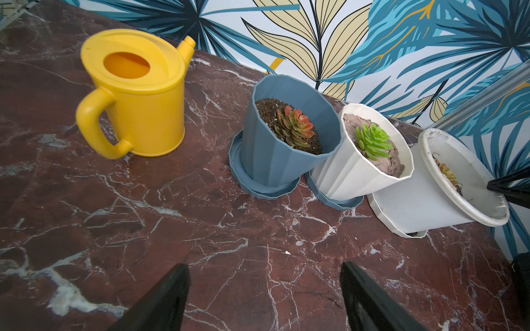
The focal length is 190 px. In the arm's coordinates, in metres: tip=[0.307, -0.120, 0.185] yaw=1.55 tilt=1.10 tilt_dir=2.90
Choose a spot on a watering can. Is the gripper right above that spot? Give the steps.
Watering can: at (135, 94)
Going straight down, the gripper lands at: (209, 285)
Error right in the image ~ -0.116 m
Error up in the image ~ 0.151 m
Image right, in the arm's axes = (cos(yaw), sin(yaw)) = (cos(1.55), sin(1.55)) = (0.021, 1.000)
Image up, in the arm's axes = (-sin(yaw), cos(yaw)) = (-1.000, 0.021)
Move = error right * image right + error up * image up = -0.116 * (0.021, 1.000) + 0.151 * (-1.000, 0.021) = (-0.153, -0.113) m
New position = tip + move = (0.307, -0.120) + (-0.153, -0.113) = (0.154, -0.233) m
Length of the move = sqrt((-0.153)**2 + (-0.113)**2) = 0.190 m
Lined up (within 0.02 m)? 0.190 >= 0.02, so no
